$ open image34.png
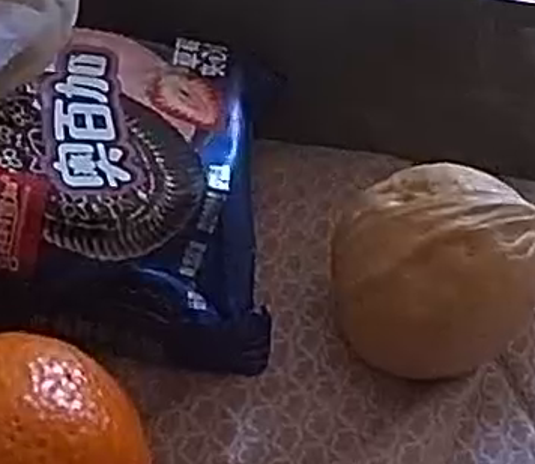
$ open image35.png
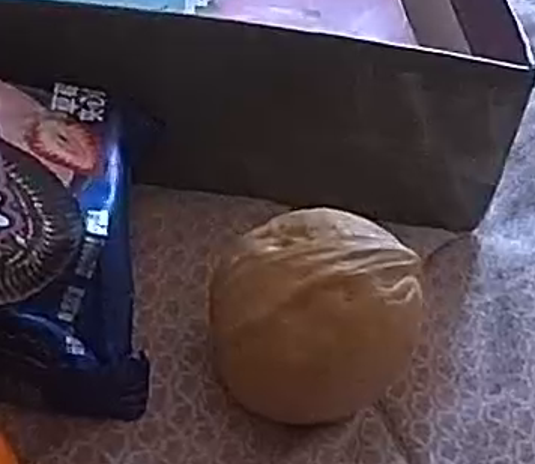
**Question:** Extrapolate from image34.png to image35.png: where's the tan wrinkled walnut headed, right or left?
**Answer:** Left.

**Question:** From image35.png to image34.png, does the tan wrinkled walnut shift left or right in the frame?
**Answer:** Right.

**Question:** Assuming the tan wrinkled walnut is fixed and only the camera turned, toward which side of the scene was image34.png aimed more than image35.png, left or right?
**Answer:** Left.

